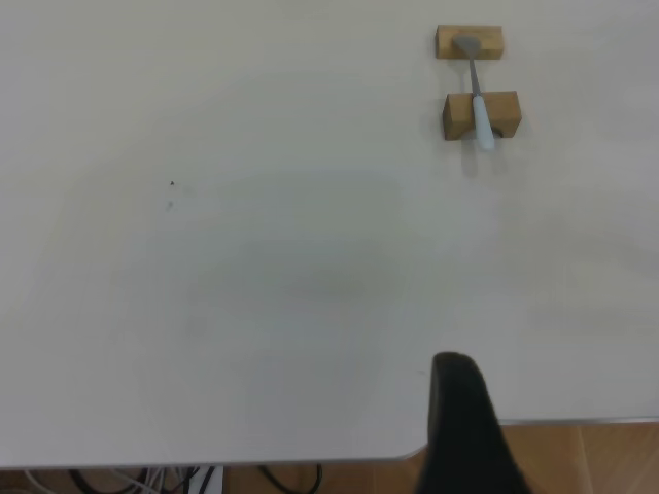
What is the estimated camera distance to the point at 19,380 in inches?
18.60

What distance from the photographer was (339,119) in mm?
575

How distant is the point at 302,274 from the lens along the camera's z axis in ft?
1.667

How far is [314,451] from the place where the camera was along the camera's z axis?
449mm

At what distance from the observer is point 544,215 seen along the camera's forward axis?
530mm

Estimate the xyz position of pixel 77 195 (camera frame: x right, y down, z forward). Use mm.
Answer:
(-220, -51, 542)

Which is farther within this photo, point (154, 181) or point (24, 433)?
point (154, 181)

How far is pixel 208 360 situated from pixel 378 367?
0.128 meters

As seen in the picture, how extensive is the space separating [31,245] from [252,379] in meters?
0.218

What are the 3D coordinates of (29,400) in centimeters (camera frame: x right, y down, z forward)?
(-22.5, 10.7, 46.6)

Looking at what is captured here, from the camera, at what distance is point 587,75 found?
595 mm

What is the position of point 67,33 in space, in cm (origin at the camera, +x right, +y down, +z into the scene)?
(-26.3, -21.6, 62.2)

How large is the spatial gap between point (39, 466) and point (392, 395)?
0.254 meters

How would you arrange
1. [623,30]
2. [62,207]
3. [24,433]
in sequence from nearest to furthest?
[24,433], [62,207], [623,30]

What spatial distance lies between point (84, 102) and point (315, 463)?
0.386 m

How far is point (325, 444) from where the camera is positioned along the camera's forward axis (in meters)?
0.451

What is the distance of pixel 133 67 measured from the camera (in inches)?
23.74

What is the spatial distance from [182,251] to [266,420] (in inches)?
6.14

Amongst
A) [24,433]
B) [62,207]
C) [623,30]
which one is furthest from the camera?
[623,30]

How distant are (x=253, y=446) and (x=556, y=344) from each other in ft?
0.779

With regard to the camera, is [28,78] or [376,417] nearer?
[376,417]

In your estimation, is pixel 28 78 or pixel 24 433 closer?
pixel 24 433

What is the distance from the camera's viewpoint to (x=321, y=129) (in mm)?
570
